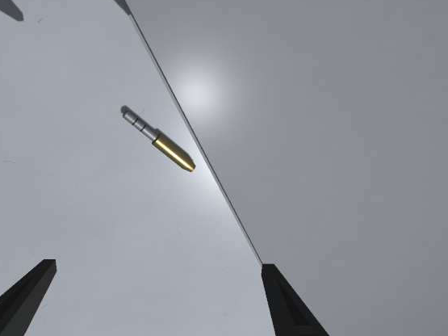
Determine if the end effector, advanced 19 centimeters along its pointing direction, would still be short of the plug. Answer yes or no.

No

